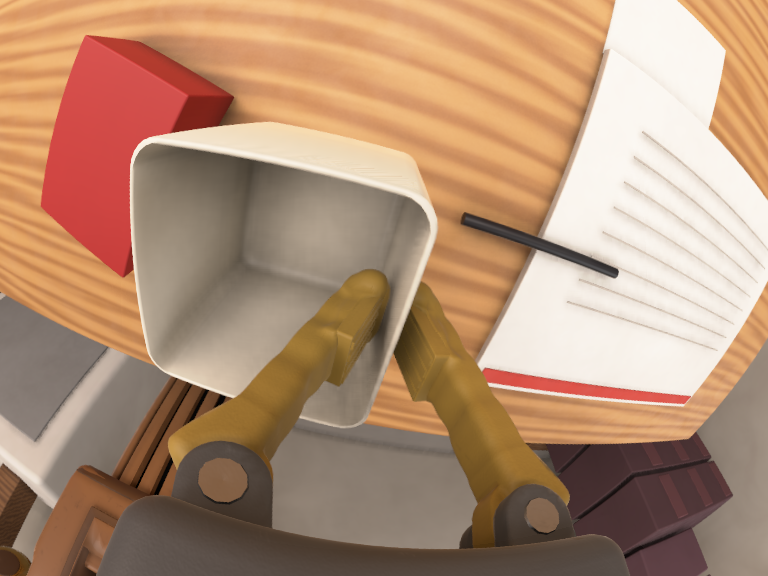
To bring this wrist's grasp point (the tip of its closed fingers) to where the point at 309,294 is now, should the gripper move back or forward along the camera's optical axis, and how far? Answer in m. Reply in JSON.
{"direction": "forward", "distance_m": 0.052}

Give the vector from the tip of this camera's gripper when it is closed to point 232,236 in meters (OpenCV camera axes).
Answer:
(-0.084, -0.035, 0.033)

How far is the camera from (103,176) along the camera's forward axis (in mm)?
199

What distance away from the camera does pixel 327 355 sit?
91 mm

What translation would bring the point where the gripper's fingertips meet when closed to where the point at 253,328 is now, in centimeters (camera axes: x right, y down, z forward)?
(-6.3, 1.3, 1.4)

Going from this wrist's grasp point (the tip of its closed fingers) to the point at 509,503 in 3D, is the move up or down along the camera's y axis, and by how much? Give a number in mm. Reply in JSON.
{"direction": "down", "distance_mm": 39}

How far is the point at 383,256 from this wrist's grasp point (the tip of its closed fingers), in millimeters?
59

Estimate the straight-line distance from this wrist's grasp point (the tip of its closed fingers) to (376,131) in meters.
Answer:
0.191

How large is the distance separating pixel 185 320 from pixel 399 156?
119 millimetres

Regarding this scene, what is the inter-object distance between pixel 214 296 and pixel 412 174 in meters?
0.118

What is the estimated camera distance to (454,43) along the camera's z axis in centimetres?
22.4

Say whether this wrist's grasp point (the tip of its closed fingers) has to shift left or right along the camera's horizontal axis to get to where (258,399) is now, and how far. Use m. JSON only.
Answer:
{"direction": "left", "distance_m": 0.029}

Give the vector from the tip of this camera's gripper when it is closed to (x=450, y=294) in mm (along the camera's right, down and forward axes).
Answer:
(68, 0, 207)

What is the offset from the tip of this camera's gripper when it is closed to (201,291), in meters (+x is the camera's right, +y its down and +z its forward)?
(-0.089, -0.005, 0.010)

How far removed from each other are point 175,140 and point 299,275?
13.1 centimetres

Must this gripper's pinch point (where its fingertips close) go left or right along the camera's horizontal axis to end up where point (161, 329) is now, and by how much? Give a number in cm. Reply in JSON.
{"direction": "left", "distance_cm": 9.0}

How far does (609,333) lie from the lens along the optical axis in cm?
35.3

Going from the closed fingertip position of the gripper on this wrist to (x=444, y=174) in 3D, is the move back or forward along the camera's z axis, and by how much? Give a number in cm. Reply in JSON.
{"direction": "forward", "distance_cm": 14.7}

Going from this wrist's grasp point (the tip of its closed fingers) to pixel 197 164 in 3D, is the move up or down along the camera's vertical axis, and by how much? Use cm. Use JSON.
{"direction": "up", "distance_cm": 5.4}

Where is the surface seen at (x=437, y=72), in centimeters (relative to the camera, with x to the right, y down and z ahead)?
(4.5, -18.0, 23.8)
